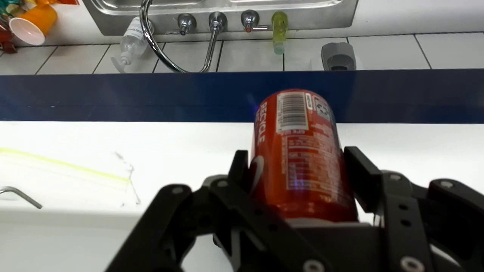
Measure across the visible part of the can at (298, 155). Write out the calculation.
Physical span ≈ 4.9 cm
Edges: (252, 155), (342, 155)
Span in the image = 342 - 252 = 90 px
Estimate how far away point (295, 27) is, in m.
0.875
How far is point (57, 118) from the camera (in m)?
0.281
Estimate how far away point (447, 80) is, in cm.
27.3
